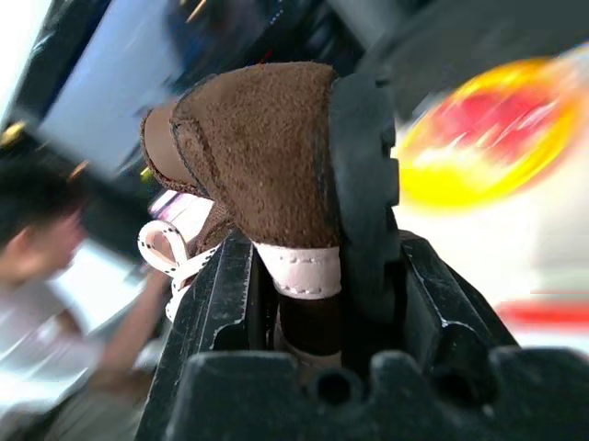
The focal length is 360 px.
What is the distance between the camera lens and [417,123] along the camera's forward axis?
414 mm

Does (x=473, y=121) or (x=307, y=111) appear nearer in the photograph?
(x=307, y=111)

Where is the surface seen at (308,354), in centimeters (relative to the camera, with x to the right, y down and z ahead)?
(0.4, 2.7, 7.3)

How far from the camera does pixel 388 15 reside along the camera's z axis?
812 millimetres

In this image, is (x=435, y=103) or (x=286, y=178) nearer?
(x=286, y=178)

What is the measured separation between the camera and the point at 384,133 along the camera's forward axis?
6.1cm

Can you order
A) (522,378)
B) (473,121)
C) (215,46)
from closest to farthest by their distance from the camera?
1. (522,378)
2. (473,121)
3. (215,46)

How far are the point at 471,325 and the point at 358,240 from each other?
2.3 centimetres

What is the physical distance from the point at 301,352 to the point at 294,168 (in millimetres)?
38

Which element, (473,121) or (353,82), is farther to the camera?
(473,121)

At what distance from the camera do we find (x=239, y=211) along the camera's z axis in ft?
0.217

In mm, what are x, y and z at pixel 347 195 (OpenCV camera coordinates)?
(9, -4, 60)

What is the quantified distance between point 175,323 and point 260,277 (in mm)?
17

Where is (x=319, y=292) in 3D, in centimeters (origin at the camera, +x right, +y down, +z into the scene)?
(0.6, 1.3, 6.7)

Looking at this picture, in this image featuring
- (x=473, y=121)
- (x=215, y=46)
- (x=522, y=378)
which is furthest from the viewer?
(x=215, y=46)

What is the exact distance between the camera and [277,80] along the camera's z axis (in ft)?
0.218

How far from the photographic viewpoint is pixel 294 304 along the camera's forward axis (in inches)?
2.71

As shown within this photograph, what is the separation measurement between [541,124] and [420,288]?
0.305 m

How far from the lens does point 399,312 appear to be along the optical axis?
0.071 metres

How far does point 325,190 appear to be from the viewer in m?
0.061

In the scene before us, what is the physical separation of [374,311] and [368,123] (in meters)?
0.035

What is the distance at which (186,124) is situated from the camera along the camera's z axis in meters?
0.069
